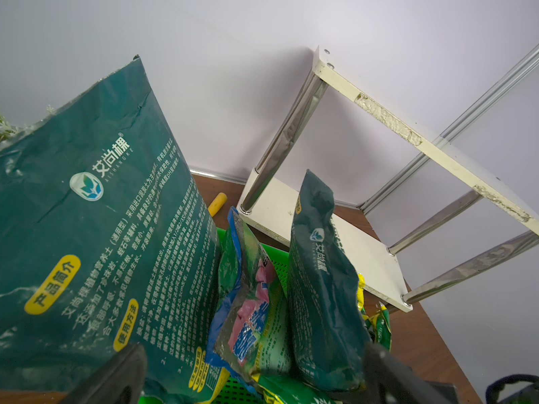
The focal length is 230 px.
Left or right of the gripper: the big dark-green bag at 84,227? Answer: Left
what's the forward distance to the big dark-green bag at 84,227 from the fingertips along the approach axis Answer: 5.0 cm
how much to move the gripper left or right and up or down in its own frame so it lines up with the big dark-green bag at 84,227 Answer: Left 9.4 cm / up 2.4 cm
